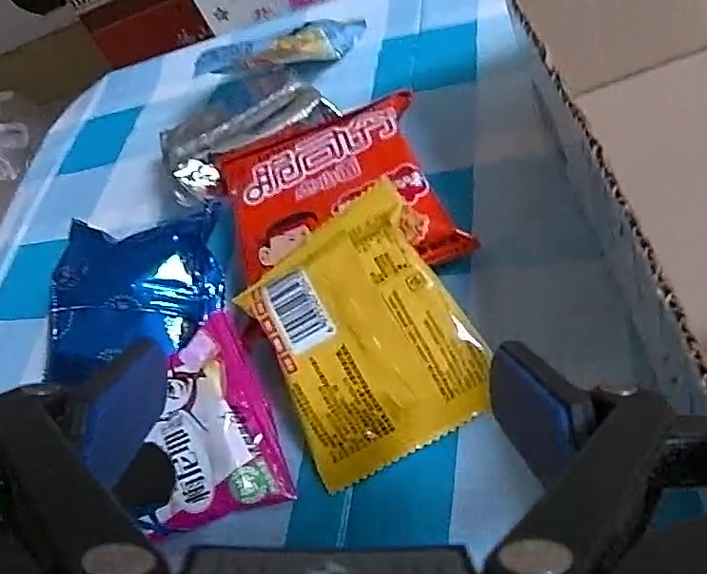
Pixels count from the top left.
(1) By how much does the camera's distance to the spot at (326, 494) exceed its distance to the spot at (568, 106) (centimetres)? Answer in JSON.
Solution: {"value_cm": 3.3}
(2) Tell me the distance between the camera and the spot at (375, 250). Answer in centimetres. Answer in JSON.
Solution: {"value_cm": 23.0}
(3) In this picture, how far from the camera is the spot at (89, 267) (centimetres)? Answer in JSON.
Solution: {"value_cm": 27.5}
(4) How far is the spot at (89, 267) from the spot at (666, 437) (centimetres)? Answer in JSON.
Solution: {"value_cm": 24.1}
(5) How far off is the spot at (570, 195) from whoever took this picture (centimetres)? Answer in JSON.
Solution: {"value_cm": 26.1}
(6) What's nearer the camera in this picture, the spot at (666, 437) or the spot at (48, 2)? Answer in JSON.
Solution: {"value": "spot at (666, 437)"}
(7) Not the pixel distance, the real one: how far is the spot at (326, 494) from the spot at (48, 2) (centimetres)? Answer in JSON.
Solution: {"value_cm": 101.7}
